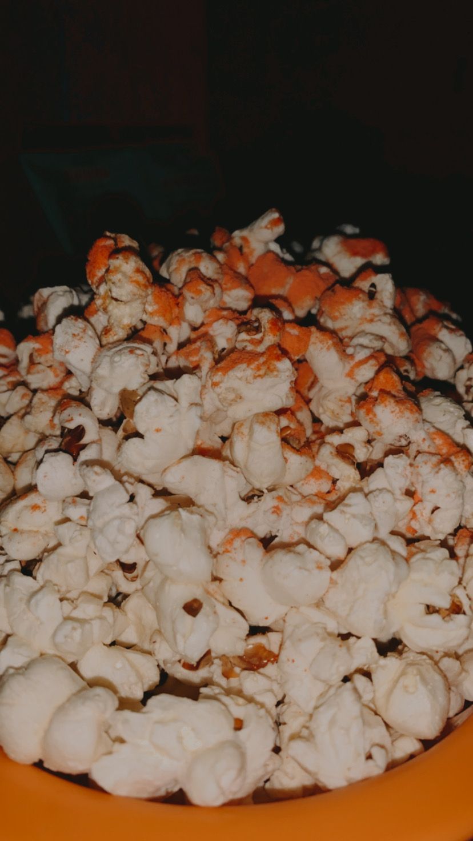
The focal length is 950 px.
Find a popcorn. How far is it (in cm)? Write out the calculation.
Position in the image: (185, 750)
Opposite edges: (92, 765), (271, 747)
Span in the image = √((271 - 92)² + (765 - 747)²) = 180 px
True span ≈ 4.0 cm
Depth = focal length · true span / span in the image = 950 · 4.0 / 180 = 21.1 cm
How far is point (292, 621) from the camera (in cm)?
23.1
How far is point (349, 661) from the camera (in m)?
0.224
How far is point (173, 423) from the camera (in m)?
0.229
